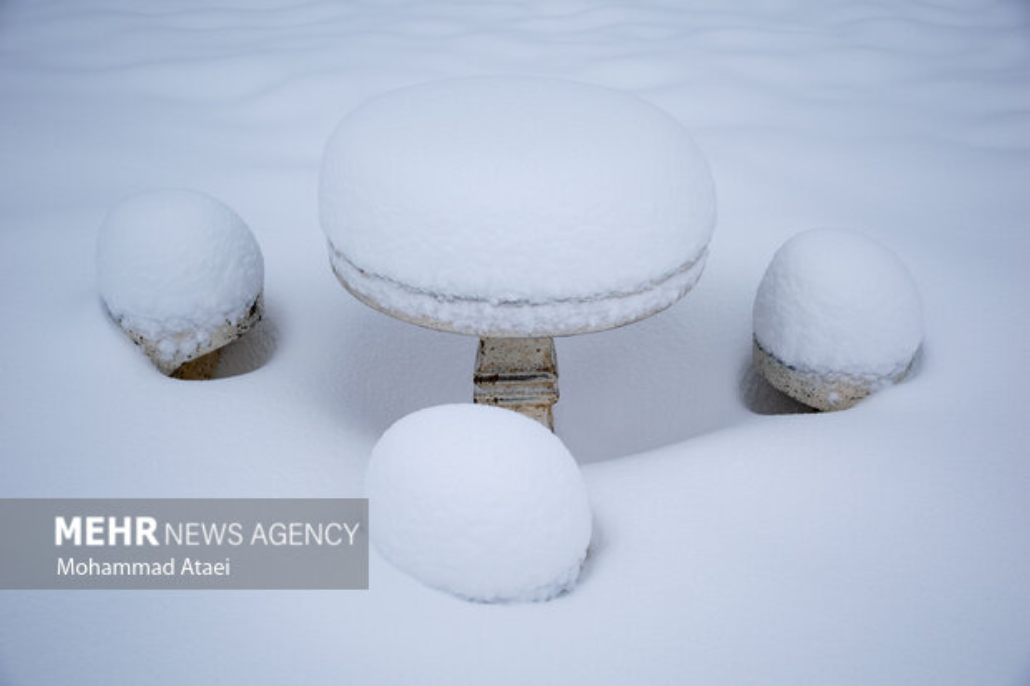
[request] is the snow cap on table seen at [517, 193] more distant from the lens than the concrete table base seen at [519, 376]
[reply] No.
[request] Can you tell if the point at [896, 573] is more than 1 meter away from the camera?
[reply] Yes.
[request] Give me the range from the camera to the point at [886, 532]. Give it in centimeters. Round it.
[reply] The depth is 281 centimeters.
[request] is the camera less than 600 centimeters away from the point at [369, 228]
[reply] Yes.
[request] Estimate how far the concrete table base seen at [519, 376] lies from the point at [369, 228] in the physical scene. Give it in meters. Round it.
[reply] They're about 0.59 meters apart.
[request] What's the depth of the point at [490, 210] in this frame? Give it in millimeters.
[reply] About 2855 millimeters from the camera.
